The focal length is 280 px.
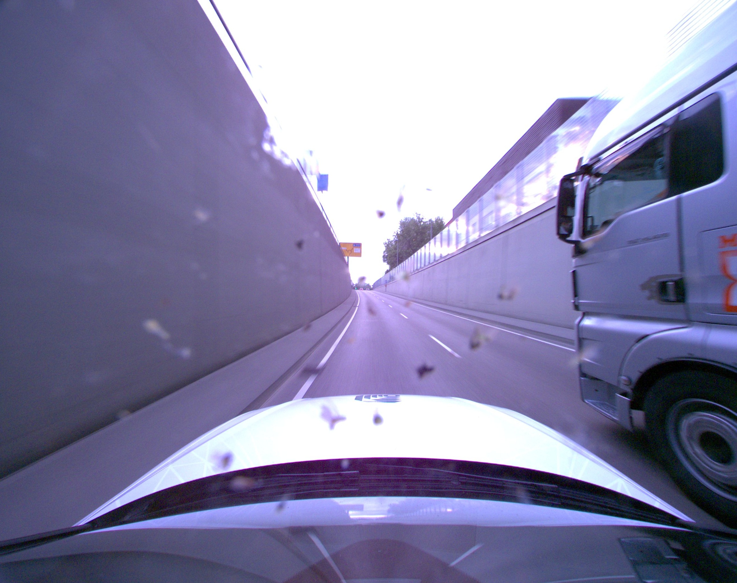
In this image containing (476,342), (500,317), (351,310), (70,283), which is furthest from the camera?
(351,310)

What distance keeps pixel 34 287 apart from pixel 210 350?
8.16 ft

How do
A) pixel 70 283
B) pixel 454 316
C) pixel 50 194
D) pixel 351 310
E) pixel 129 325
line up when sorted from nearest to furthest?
pixel 50 194
pixel 70 283
pixel 129 325
pixel 454 316
pixel 351 310

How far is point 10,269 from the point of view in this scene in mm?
2048

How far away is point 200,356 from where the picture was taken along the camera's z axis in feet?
13.8

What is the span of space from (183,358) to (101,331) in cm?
127

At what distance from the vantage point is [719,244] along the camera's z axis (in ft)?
5.81

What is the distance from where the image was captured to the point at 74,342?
2466 millimetres

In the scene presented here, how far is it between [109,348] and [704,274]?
198 inches

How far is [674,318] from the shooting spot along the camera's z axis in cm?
206

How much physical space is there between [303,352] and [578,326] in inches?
202

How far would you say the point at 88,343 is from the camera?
2.55 metres

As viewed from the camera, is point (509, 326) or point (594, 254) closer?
point (594, 254)

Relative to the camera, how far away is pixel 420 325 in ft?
41.8

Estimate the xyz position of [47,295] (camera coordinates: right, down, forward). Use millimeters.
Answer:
(-2691, 46, 2273)

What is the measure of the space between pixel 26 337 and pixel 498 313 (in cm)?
1594

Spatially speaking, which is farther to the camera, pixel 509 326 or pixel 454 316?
pixel 454 316

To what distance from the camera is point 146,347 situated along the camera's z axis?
3275mm

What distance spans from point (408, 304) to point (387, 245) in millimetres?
50144

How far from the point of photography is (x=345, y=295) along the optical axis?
32438 mm

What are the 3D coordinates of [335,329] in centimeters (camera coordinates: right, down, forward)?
(-155, 160, 1123)

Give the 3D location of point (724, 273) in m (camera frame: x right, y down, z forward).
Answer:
(2.24, -0.10, 1.76)

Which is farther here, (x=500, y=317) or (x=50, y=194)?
(x=500, y=317)
